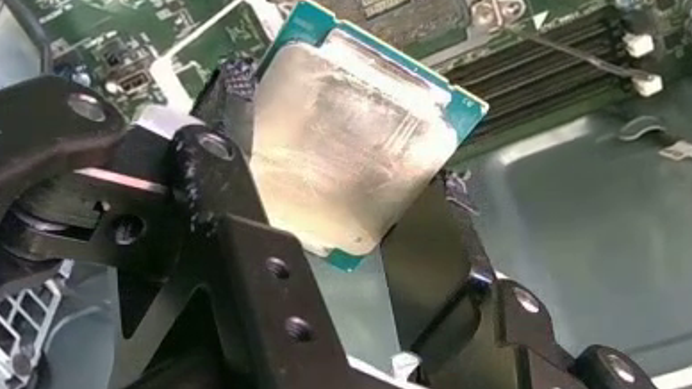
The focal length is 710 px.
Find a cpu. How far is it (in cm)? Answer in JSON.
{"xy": [352, 157], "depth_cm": 14.7}
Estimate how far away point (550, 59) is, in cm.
30.1
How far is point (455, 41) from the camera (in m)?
0.30
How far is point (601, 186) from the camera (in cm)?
28.9
